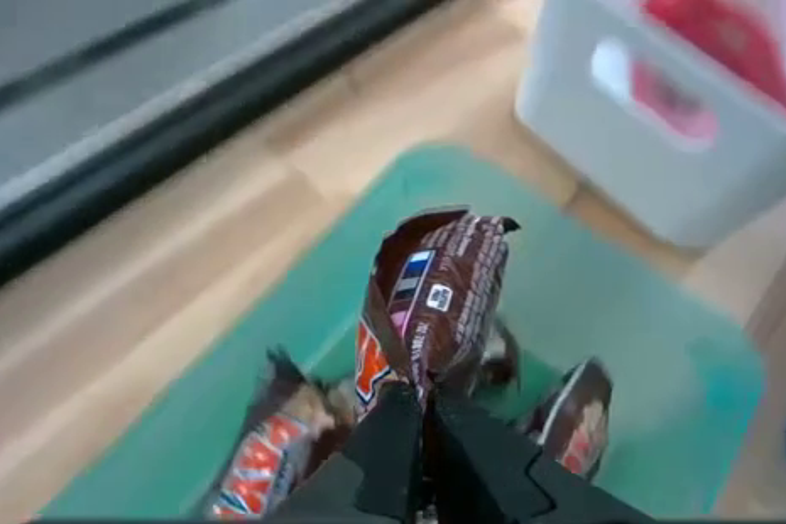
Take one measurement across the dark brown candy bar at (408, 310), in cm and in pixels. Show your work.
Physical span ≈ 2.7 cm
Endpoints: (366, 299), (487, 331)
Span in pixels = √((487 − 366)² + (331 − 299)²) = 125 px
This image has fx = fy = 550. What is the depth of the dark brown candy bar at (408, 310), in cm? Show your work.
Distance = focal length × physical span / span in pixels = 550 × 2.7 / 125 = 11.9 cm
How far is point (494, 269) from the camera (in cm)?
12.6
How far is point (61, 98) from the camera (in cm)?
25.3
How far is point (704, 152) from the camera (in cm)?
21.2
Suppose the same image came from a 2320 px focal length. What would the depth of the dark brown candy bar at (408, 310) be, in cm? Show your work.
Distance = focal length × physical span / span in pixels = 2320 × 2.7 / 125 = 50.1 cm
